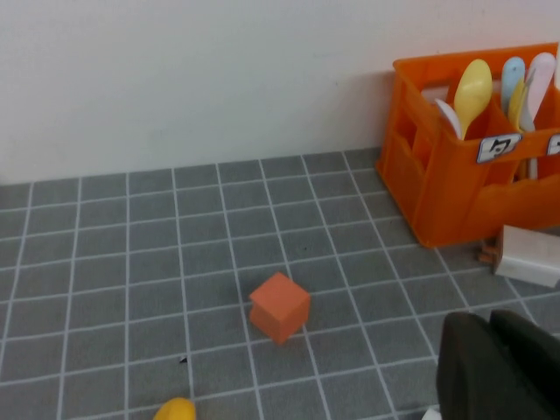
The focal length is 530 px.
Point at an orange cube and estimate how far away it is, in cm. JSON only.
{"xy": [280, 305], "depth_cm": 43.2}
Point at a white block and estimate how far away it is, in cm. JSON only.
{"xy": [529, 257], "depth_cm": 48.9}
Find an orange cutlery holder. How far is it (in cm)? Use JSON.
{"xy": [437, 202], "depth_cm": 48.8}
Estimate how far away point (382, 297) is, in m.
0.484
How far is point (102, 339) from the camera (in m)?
0.448
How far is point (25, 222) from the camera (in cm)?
54.8
